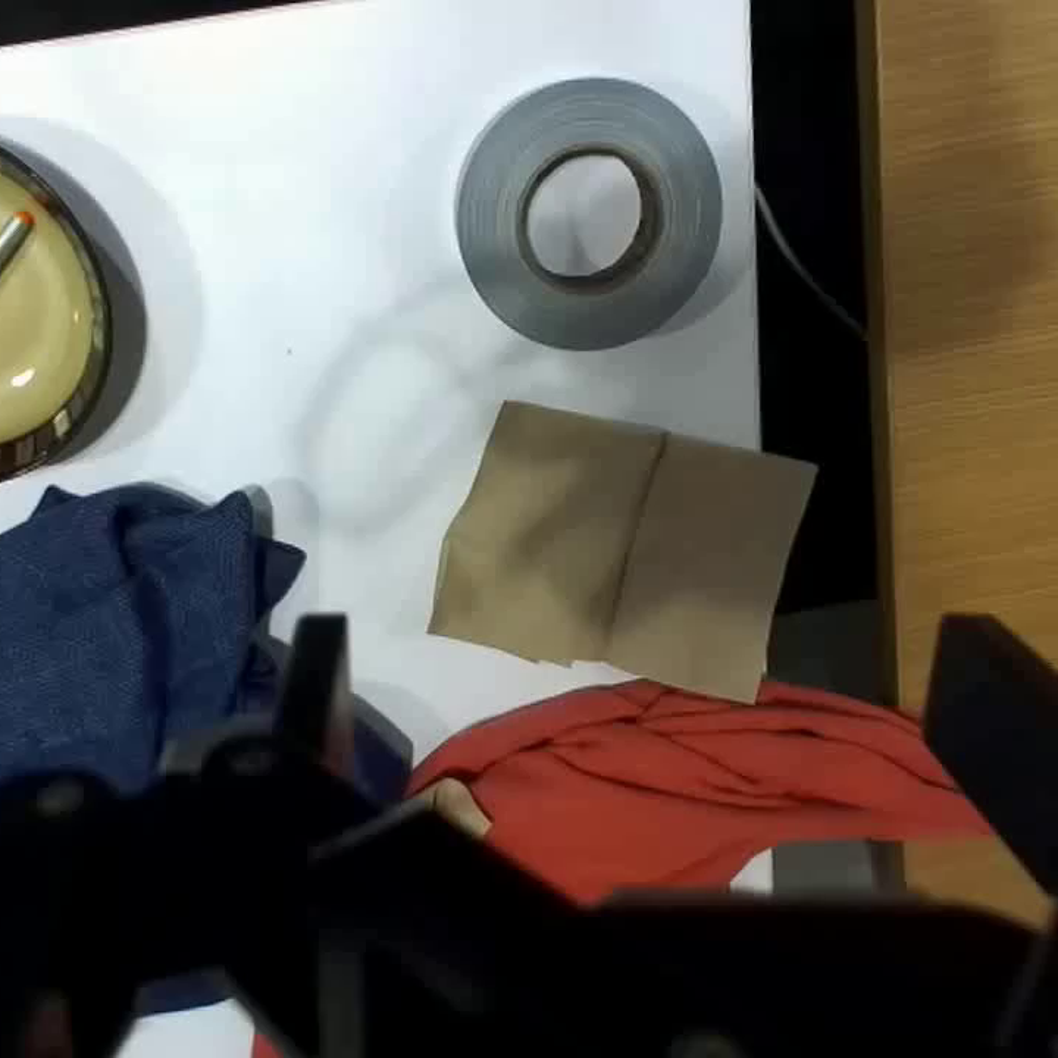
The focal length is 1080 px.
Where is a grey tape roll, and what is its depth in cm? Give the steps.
Location: (591, 215)
Endpoints: (589, 80), (589, 348)
Apparent size = 348 - 80 = 268 px
Actual size ≈ 15.3 cm
Depth = focal length · actual size / apparent size = 1080 · 15.3 / 268 = 61.7 cm
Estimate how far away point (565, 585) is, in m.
0.736
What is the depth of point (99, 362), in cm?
61.3
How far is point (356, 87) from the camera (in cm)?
60.9
